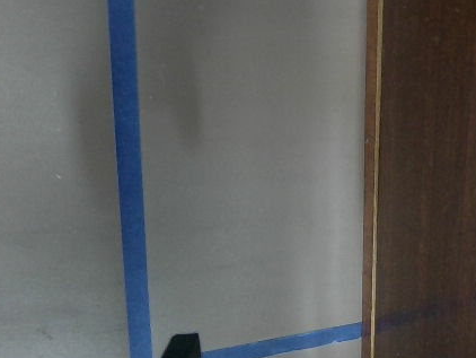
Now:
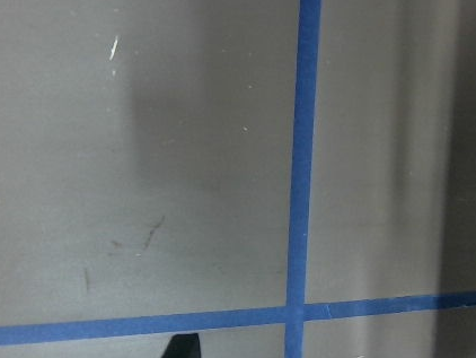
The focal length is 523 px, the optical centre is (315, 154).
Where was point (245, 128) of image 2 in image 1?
[58, 175]
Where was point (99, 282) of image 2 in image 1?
out of view
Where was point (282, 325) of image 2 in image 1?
out of view
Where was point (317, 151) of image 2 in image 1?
[149, 195]
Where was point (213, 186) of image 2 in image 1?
[26, 243]
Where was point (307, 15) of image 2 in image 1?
[119, 47]
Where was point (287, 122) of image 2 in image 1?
[108, 166]
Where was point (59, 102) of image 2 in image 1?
out of view
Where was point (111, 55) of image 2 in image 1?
out of view
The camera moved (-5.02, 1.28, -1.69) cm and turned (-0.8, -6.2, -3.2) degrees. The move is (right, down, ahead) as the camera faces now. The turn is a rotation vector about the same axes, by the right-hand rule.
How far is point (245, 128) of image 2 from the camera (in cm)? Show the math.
Match in image 1: (58, 175)
Lens distortion: small
With the camera's turn undone = (58, 175) rotated by (0.8, 6.2, 3.2) degrees = (124, 155)
Shift in x = 124 - 245 = -121 px
Pixels from centre = 124 - 315 = -191 px
Depth = (focal length * move right - pixels from centre * move ahead) / shift = (523 * (-5.02) - (-191) * (-1.69)) / (-121) = (-2625.46 - 322.79) / (-121) = -2948.25 / (-121) = 24.4 cm
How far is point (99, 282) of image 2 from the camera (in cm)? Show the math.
Match in image 1: out of view, so can't triangulate
Depth by eye ≈ 24.7 cm
